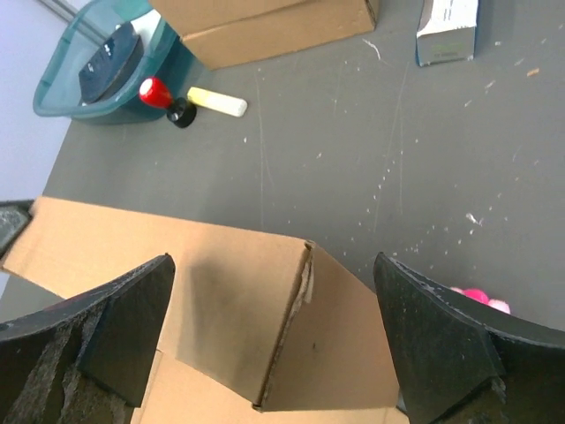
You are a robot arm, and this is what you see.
the paper box located at [224, 33] side relative to gripper (left/right): Left.
the paper box located at [224, 33] ahead of fingertips along the tool axis: 0.38 m.
